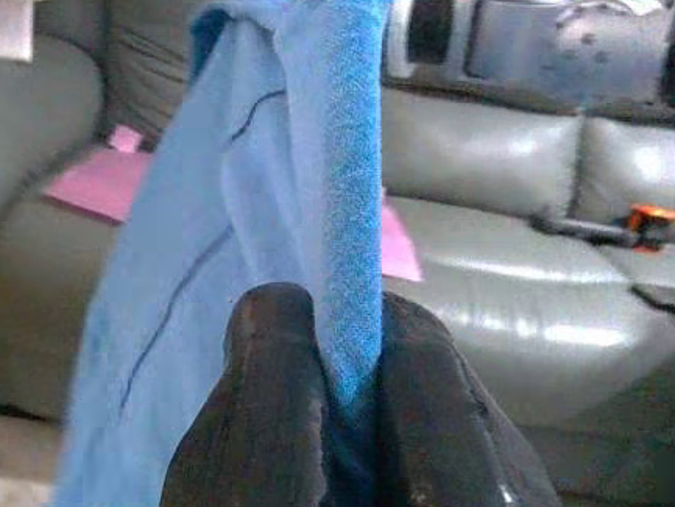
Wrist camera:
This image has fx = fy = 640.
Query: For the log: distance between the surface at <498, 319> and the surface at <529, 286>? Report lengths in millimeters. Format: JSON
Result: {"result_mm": 136}
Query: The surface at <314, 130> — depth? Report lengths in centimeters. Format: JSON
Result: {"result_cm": 8.4}
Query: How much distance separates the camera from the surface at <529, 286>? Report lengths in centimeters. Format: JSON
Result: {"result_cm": 108.2}
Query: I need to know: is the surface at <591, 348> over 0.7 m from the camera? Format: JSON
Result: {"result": true}
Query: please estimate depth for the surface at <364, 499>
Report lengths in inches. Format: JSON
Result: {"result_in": 2.6}
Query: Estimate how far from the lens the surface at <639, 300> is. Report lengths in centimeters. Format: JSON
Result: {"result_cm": 109.4}
